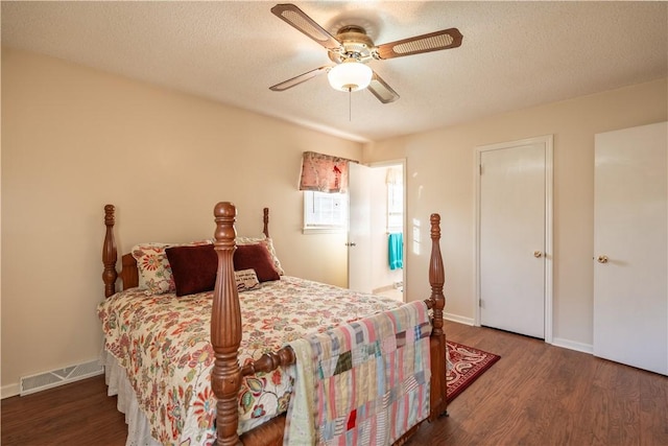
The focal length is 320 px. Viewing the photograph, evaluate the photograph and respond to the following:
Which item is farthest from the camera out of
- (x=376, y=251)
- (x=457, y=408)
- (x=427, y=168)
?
(x=376, y=251)

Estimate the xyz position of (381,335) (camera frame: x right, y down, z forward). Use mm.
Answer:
(234, 556, 1576)

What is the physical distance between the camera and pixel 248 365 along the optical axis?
1162mm

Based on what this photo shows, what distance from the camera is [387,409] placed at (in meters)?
1.59

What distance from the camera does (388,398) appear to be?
159 cm

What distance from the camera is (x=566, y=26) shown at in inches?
75.7

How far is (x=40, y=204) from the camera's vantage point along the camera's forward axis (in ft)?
7.43

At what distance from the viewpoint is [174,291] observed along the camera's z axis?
2.38 metres

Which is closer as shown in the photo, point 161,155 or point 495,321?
point 161,155

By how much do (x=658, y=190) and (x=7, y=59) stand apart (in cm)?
486

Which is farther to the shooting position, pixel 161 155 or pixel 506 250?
pixel 506 250

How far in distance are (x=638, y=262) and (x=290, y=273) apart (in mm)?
3271

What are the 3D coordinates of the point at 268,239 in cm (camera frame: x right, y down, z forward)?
(-67, 17, 329)

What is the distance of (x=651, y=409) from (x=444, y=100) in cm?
278

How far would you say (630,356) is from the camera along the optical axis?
8.69 feet

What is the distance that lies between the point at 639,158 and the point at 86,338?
465 centimetres

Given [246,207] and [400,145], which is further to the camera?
[400,145]

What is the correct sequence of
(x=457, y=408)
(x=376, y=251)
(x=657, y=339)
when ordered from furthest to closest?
(x=376, y=251) → (x=657, y=339) → (x=457, y=408)

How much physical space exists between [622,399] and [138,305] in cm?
331

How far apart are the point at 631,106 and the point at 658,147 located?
493mm

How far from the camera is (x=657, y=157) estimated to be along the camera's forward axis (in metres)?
2.54

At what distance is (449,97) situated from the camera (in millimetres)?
3018

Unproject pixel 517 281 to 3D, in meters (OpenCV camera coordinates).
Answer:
(1.96, 0.62, 3.41)
